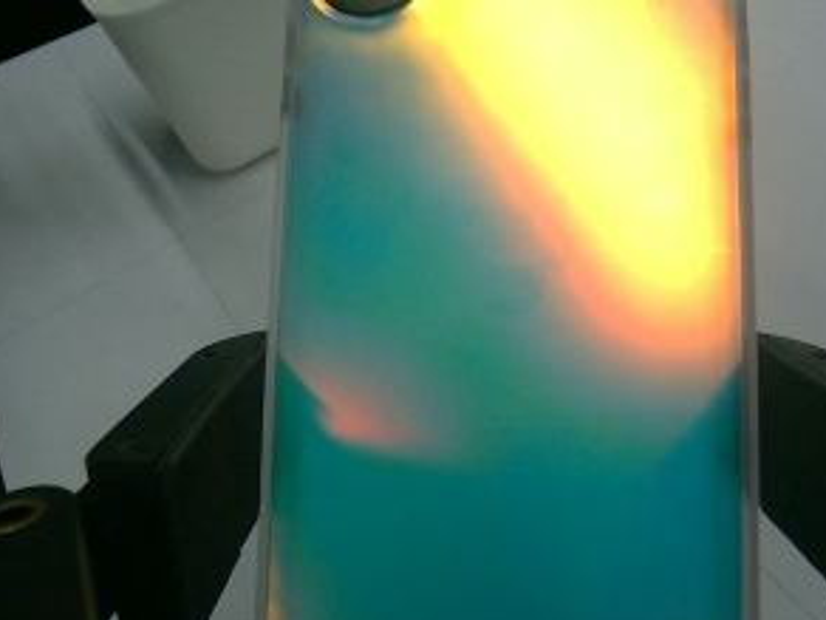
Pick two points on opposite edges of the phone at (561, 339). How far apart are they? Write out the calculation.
Actual span: about 6.3 cm
Endpoints: (272, 339), (745, 339)
Span in the image = 745 - 272 = 473 px
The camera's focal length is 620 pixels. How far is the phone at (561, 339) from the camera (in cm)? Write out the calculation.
Depth = focal length * actual span / span in the image = 620 * 6.3 / 473 = 8.3 cm
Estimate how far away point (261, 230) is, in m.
0.303
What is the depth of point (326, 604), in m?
0.077
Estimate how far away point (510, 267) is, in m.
0.081
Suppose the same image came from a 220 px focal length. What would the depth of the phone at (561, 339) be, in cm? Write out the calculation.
Depth = focal length * actual span / span in the image = 220 * 6.3 / 473 = 2.9 cm
